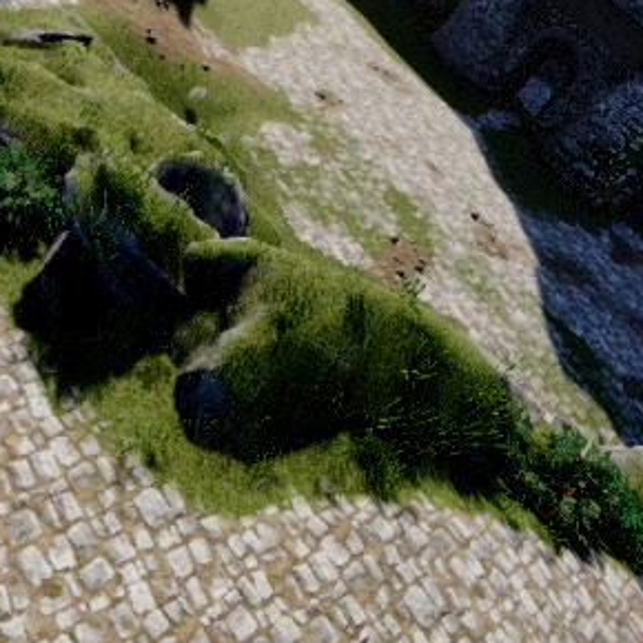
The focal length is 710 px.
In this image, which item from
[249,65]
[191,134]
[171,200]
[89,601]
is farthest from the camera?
[249,65]

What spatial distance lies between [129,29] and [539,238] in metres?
16.7

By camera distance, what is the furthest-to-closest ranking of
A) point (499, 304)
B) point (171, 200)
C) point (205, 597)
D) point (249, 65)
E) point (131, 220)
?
point (249, 65)
point (499, 304)
point (171, 200)
point (131, 220)
point (205, 597)

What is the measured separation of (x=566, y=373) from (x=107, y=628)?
1703cm

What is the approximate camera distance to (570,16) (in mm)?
31531

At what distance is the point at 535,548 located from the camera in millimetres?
12846

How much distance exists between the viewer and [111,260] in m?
10.5

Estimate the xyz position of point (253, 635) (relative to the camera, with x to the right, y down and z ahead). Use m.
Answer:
(-0.88, 3.70, 8.94)

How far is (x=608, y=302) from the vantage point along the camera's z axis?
27213mm

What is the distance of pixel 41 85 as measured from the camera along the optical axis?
12.9m

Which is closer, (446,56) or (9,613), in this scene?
(9,613)

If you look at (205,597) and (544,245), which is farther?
(544,245)

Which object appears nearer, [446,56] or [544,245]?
[544,245]

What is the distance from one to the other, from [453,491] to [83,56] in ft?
39.1

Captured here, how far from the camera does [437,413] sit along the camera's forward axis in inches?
515

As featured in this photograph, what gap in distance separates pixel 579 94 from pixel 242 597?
99.7ft

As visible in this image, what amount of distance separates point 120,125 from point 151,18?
7986mm

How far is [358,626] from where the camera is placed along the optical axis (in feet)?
32.0

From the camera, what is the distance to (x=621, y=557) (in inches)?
575

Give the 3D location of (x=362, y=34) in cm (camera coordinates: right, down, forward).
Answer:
(178, -1313, 3157)

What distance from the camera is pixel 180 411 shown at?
10436mm

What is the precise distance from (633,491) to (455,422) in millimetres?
4592

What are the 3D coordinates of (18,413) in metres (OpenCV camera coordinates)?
(-4.03, 1.20, 9.13)
